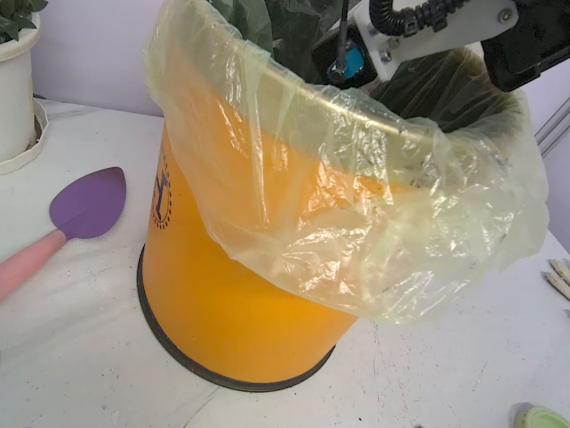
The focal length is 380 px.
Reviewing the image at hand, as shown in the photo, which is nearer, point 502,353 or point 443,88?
point 443,88

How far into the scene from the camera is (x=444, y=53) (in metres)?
0.32

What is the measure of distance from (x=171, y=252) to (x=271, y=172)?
0.14m

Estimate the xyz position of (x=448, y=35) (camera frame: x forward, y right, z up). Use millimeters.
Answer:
(211, 81, 84)

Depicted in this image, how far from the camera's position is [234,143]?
0.18m

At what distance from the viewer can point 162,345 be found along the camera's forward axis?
13.23 inches

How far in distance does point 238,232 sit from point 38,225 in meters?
0.30

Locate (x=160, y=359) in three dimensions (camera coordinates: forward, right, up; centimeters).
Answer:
(33.0, -11.4, -12.5)

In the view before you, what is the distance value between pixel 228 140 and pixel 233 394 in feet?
0.79

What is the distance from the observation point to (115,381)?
0.991 feet

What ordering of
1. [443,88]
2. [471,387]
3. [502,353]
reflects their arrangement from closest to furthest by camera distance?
[443,88] → [471,387] → [502,353]

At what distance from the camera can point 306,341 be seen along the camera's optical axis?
30.4 centimetres

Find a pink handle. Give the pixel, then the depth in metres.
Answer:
(20,271), 0.308 metres

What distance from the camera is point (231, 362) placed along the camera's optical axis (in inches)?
12.40

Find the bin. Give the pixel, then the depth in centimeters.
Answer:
(232, 285), 25.6 centimeters

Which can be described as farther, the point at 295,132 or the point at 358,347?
the point at 358,347

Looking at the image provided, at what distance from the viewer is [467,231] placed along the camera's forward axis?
178 millimetres

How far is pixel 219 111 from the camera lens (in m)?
0.18

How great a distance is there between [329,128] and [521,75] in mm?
135
